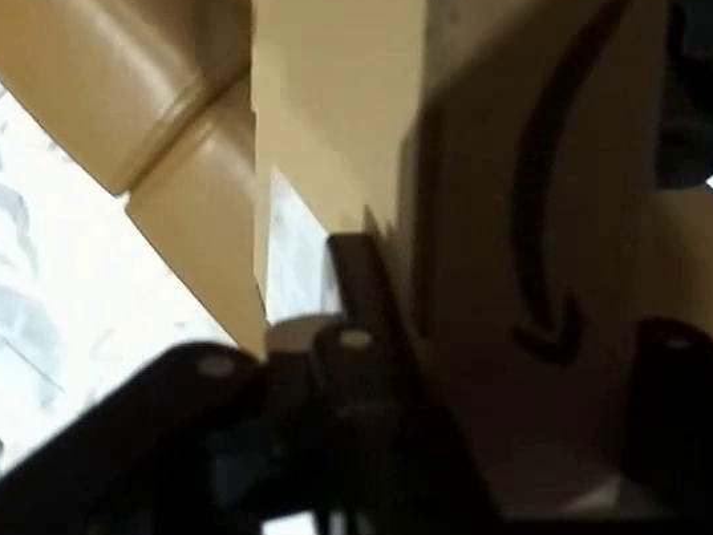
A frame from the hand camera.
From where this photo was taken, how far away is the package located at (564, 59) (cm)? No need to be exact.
11 cm
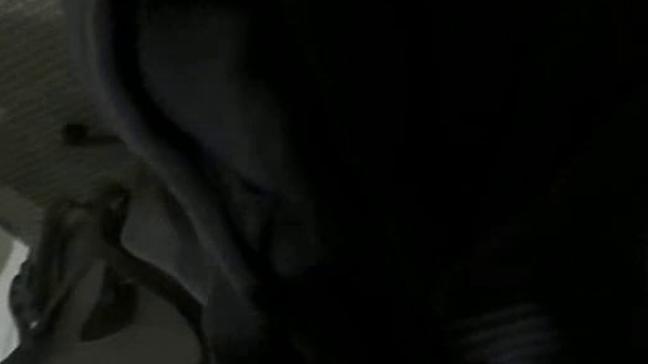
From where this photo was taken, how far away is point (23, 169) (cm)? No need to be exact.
235 cm
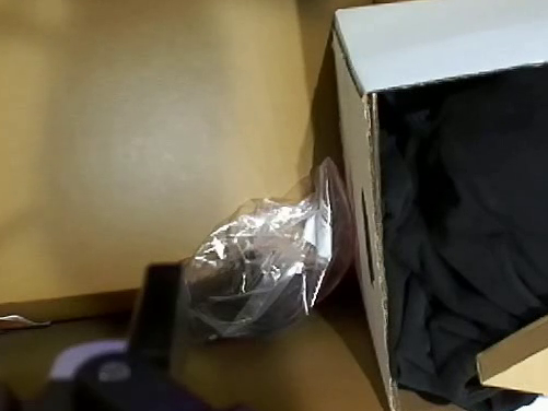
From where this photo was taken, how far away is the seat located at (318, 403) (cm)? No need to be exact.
77 cm
